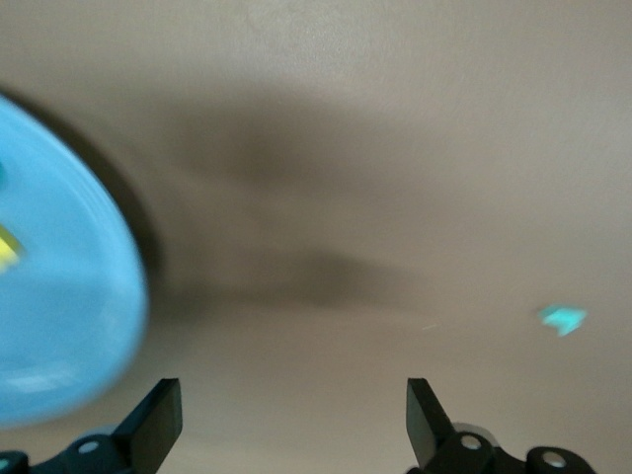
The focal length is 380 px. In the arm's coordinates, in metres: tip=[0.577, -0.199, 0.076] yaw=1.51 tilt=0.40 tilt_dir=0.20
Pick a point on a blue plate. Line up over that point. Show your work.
Blue plate: at (59, 315)
Where the gripper would land: (287, 281)
Gap right in the image: about -0.133 m
Gap up in the image: about -0.006 m
Image right, in the arm's axes = (cos(yaw), sin(yaw)) = (cos(1.51), sin(1.51)) = (0.061, 0.998)
Image up, in the arm's axes = (-sin(yaw), cos(yaw)) = (-0.998, 0.061)
Move = gap right * image right + gap up * image up = -0.133 * (0.061, 0.998) + (-0.006) * (-0.998, 0.061) = (-0.002, -0.133) m
Goal = tip + move = (0.577, -0.199) + (-0.002, -0.133) = (0.575, -0.332) m
Distance to move = sqrt((-0.002)^2 + (-0.133)^2) = 0.133 m
Already lined up (within 0.02 m)? 0.133 >= 0.02, so no
